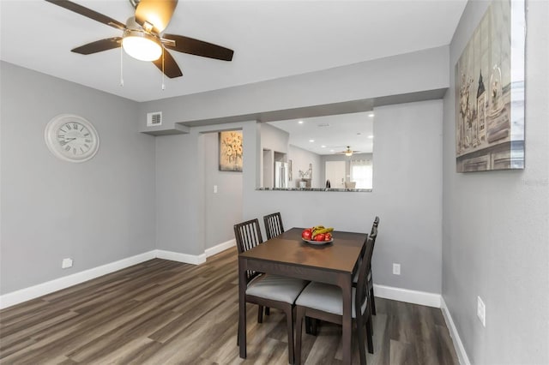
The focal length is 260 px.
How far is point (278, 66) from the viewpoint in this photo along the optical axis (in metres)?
2.74

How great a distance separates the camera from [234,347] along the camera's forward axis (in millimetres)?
1991

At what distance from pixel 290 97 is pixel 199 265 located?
2.80 meters

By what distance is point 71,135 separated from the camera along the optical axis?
3.18 m

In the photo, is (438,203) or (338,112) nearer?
(438,203)

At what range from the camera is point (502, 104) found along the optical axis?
3.62 ft

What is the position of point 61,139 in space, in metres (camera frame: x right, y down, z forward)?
(-2.56, -0.52, 3.08)

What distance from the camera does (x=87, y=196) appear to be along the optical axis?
3.37 meters

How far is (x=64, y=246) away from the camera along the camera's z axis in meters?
3.13

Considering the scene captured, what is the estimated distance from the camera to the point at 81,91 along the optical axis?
3.28 m

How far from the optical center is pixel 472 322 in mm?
1606

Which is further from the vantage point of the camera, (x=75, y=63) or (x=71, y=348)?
(x=75, y=63)

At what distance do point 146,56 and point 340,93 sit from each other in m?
1.86

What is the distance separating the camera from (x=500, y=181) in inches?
47.9

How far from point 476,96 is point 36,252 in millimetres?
4257

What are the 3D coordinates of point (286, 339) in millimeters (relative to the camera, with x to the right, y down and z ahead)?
(94, 1278, 2082)

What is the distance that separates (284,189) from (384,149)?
1287 millimetres

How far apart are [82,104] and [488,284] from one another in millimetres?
4372

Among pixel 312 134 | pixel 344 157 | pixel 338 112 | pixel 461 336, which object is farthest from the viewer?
pixel 344 157

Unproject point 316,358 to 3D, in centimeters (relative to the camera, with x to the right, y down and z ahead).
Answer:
(31, 127, 185)

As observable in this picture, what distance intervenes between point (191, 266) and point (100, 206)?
5.00 feet

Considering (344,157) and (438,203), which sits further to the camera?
(344,157)

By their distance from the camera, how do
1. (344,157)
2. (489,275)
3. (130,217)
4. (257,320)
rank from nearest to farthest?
(489,275) < (257,320) < (130,217) < (344,157)
